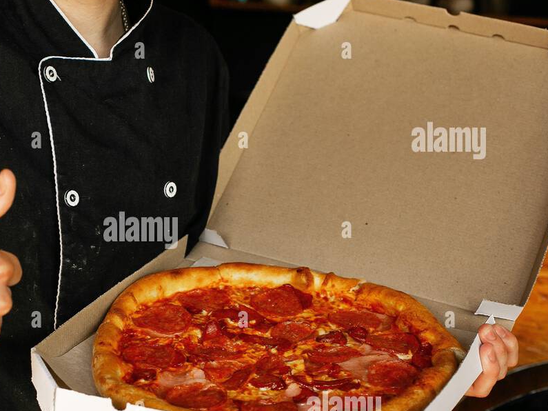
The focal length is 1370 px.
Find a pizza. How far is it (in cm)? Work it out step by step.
Pixel: (274, 349)
Edge pixels: (96, 338), (459, 360)
Apparent span = sqrt((459 - 96)^2 + (360 - 338)^2) = 364 px
True span: about 31.7 cm
Distance from the camera = focal length * true span / apparent span = 1370 * 31.7 / 364 = 119.3 cm
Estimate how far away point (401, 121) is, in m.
1.304
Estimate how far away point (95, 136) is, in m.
1.224
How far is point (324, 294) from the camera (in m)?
1.285
